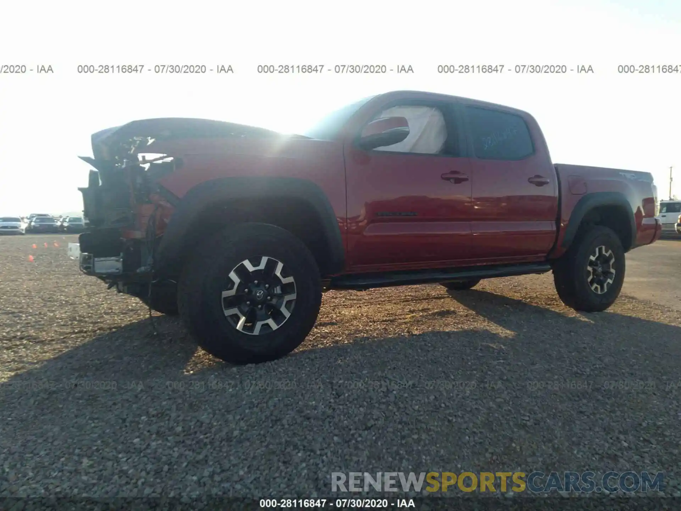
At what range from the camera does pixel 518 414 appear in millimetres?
2373

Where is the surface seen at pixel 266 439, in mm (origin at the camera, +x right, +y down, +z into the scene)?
(-346, 859, 2096)

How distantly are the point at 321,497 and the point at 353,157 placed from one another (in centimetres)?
236

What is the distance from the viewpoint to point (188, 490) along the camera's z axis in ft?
5.76

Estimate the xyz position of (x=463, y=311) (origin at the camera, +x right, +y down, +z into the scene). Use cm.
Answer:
(130, 60, 474)

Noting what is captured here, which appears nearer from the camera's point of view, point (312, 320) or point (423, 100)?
point (312, 320)

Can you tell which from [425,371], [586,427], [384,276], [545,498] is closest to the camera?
[545,498]

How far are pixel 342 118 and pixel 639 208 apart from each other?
3740 millimetres

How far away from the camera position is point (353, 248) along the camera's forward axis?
3424 millimetres

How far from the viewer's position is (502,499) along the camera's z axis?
1.78 metres

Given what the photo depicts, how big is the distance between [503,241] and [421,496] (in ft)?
9.51

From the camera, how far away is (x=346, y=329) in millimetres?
3984

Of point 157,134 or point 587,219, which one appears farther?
point 587,219

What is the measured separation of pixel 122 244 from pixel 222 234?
2.19ft

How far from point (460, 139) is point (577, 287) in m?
2.05

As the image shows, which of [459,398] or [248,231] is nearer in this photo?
[459,398]

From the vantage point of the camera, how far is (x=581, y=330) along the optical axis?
4.02 meters

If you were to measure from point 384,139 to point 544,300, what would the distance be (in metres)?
3.45

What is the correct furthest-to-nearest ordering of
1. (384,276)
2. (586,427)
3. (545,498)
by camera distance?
(384,276)
(586,427)
(545,498)

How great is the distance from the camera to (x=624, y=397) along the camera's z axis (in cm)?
263

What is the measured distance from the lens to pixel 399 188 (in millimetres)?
3537

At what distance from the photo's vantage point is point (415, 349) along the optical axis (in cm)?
329

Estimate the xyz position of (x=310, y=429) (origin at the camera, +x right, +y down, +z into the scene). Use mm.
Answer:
(-146, 849, 2180)
